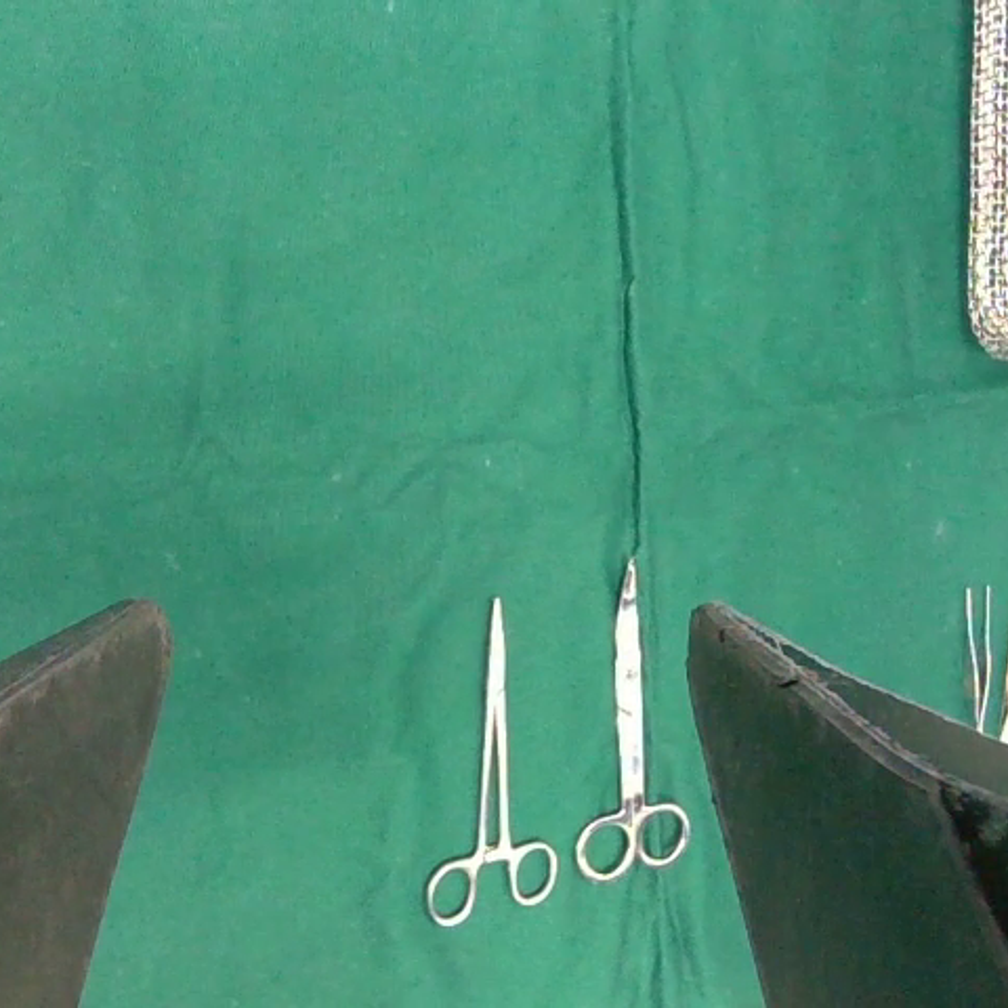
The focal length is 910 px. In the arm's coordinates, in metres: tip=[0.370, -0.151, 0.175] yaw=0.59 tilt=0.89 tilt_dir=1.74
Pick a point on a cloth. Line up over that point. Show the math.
Cloth: pixel (290, 316)
Going straight down, the gripper lands at: (218, 522)
Error right in the image ≈ 0.023 m
Error up in the image ≈ 0.067 m
Image right, in the arm's axes = (cos(yaw), sin(yaw)) = (cos(0.59), sin(0.59)) = (0.831, 0.556)
Image up, in the arm's axes = (-sin(yaw), cos(yaw)) = (-0.556, 0.831)
Move = error right × image right + error up × image up = 0.023 × (0.831, 0.556) + 0.067 × (-0.556, 0.831) = (-0.018, 0.068) m
Target = tip + move = (0.370, -0.151) + (-0.018, 0.068) = (0.352, -0.083) m
Distance to move = √((-0.018)² + 0.068²) = 0.070 m
Lined up to begin with (within 0.02 m)? 0.070 ≥ 0.02, so no
